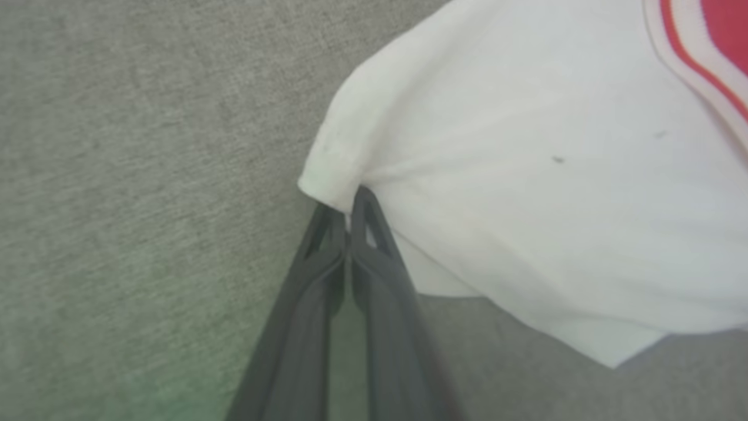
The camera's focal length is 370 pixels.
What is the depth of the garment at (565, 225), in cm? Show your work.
Real size ~ 11.3 cm
Opposite edges: (454, 0), (630, 356)
Size in pixels = sqrt((630 - 454)**2 + (356 - 0)**2) = 397 px
Depth = focal length * real size / size in pixels = 370 * 11.3 / 397 = 10.5 cm
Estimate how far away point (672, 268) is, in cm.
9.9
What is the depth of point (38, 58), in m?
0.106
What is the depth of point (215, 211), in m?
0.098
